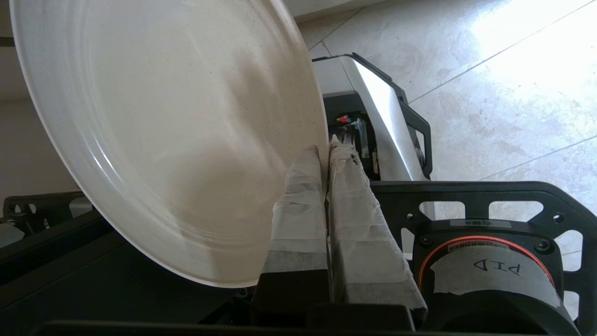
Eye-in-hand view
the spot at pixel (x=512, y=15) depth estimate	82.6 cm.
the spot at pixel (x=570, y=172) range from camera	89.5 cm.
line length the spot at pixel (x=484, y=123) to the spot at pixel (x=461, y=134)	7.1 cm.
